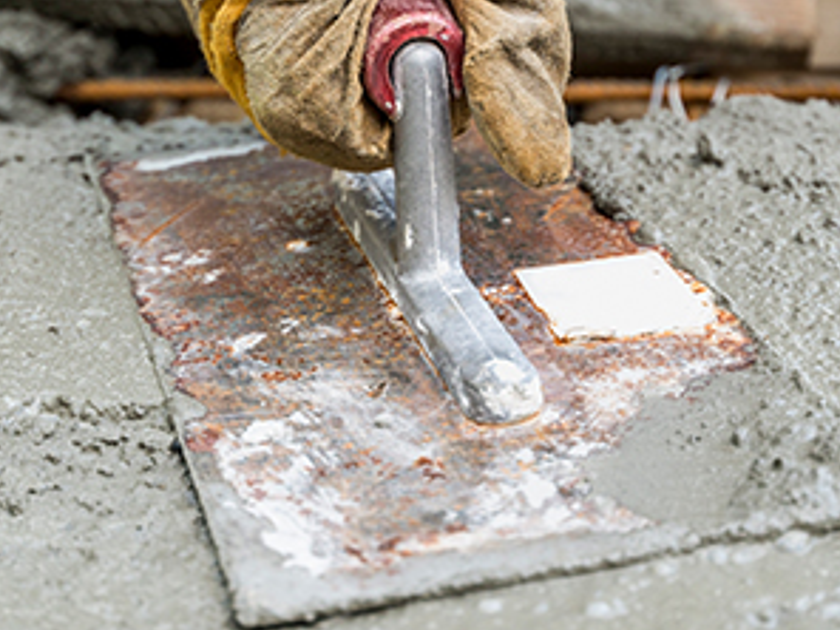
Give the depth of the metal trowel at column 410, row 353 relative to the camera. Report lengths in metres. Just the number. 0.690
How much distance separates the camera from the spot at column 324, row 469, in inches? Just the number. 25.2
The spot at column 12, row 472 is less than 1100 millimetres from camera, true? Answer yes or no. Yes
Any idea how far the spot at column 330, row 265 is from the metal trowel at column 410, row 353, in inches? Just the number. 2.4
